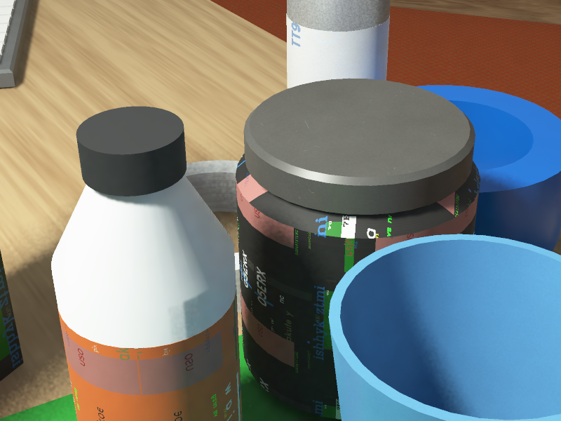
Relative to the camera, the bottle at (146,280) sits at a depth of 25.7 centimetres.
Along the camera's viewing axis, point (424,259) is 27.4 centimetres out.
From the lens, the jar at (336,210) is about 30.3 centimetres away.
From the viewpoint of this photo, point (393,172) is 29.9 centimetres away.
Comparing how far point (428,226) and point (227,1) are from the camera, the nearer is point (428,226).
